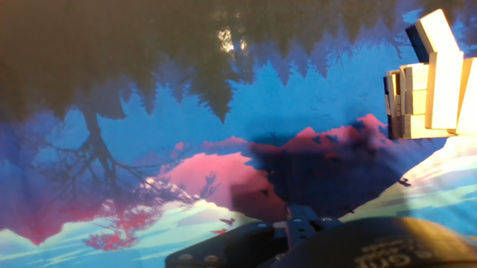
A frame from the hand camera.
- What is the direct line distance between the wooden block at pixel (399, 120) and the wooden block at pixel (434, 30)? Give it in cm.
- I get 10.1 centimeters.
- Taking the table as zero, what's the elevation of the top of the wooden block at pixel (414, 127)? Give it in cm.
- Its top is 7.0 centimeters up.
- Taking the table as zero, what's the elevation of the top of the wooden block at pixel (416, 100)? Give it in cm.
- It reaches 7.3 centimeters.
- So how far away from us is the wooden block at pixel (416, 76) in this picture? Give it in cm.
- It's about 33.9 centimeters away.
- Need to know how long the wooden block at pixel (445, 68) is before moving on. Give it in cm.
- Somewhere around 7.5 centimeters.
